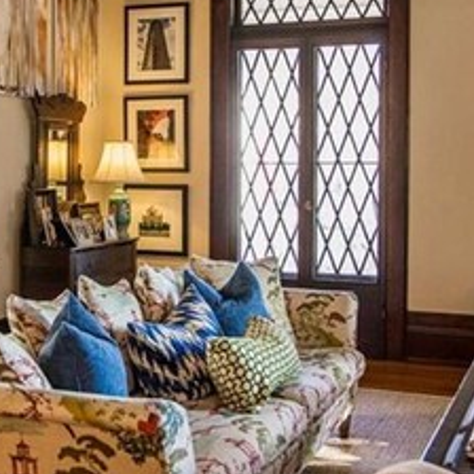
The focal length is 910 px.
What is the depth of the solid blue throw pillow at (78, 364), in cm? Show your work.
Edge pixels: (38, 361), (125, 361)
Physical size ≈ 27.0 cm
Apparent size = 125 - 38 = 87 px
Depth = focal length × physical size / apparent size = 910 × 27.0 / 87 = 282.4 cm
